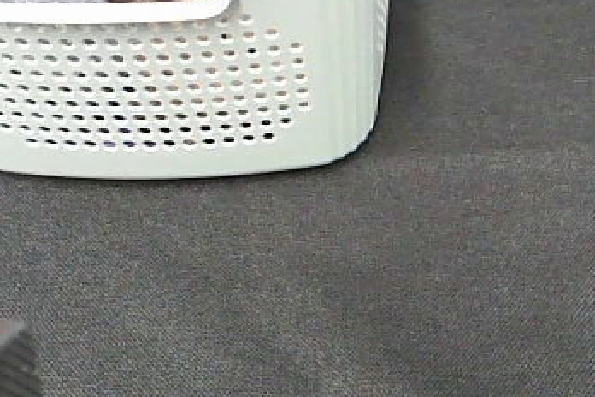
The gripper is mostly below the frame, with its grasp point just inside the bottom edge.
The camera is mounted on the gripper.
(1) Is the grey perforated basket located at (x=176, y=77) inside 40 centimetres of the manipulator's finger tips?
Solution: yes
